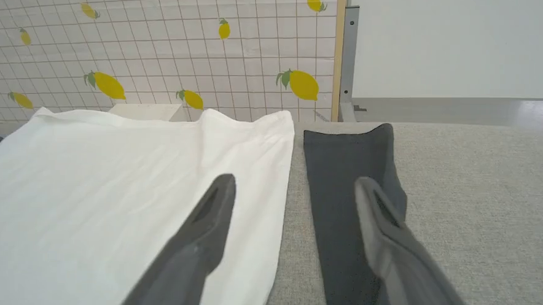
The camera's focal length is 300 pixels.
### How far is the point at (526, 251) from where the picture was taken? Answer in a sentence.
Along the camera's viewing axis, the point at (526, 251) is 201 mm out.

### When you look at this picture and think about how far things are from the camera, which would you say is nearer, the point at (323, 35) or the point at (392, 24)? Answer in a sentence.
The nearer to the camera, of the point at (323, 35) and the point at (392, 24), is the point at (323, 35).

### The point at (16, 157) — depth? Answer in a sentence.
Along the camera's viewing axis, the point at (16, 157) is 348 mm out.

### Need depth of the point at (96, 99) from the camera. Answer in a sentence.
The distance between the camera and the point at (96, 99) comes out to 984 mm.

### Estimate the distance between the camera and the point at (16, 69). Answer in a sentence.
The point at (16, 69) appears at a camera distance of 953 mm.

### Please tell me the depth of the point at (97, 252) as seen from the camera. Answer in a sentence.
The point at (97, 252) is at a depth of 226 mm.

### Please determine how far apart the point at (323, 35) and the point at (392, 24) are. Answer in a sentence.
The straight-line distance between the point at (323, 35) and the point at (392, 24) is 273 mm.

